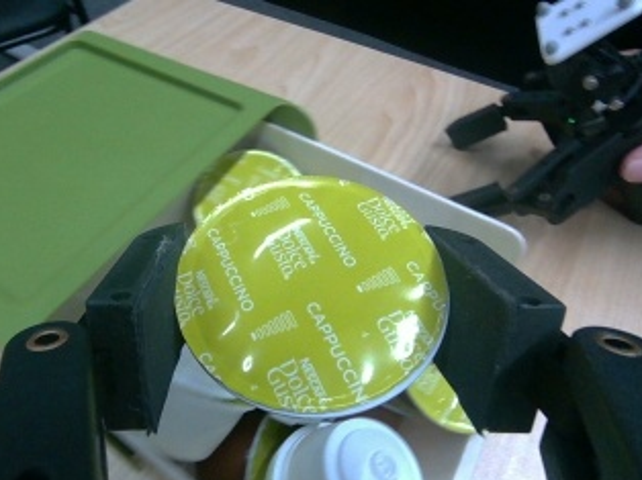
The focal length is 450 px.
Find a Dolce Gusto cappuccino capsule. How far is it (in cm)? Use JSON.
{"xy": [311, 295], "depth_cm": 7.6}
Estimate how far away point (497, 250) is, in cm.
16.9
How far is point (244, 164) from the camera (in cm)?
19.9
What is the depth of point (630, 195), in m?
0.294
